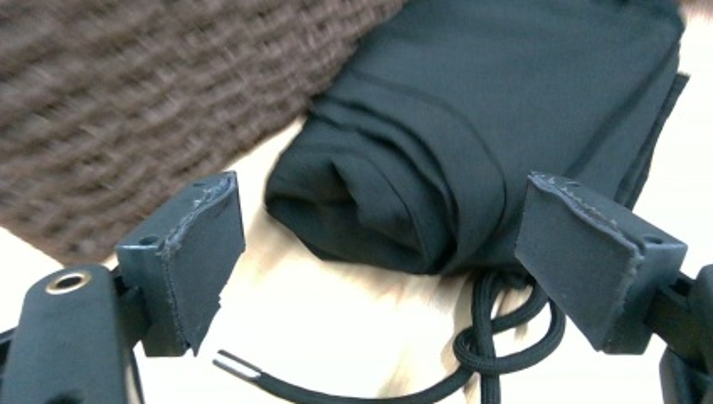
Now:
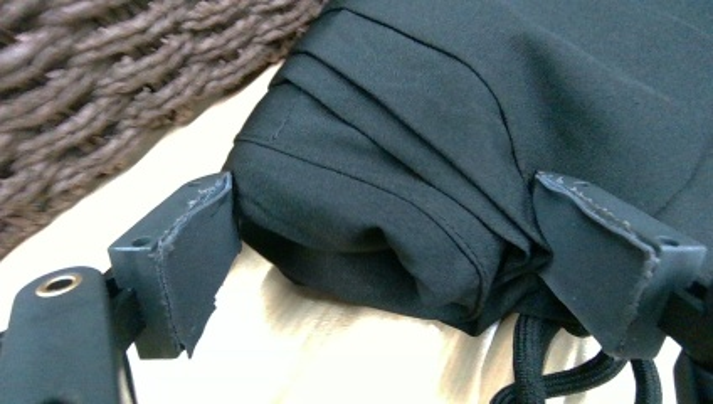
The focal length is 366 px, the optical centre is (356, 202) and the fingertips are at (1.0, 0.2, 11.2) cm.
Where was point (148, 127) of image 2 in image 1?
[227, 154]
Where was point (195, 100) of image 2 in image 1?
[258, 136]
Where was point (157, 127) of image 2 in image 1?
[231, 155]
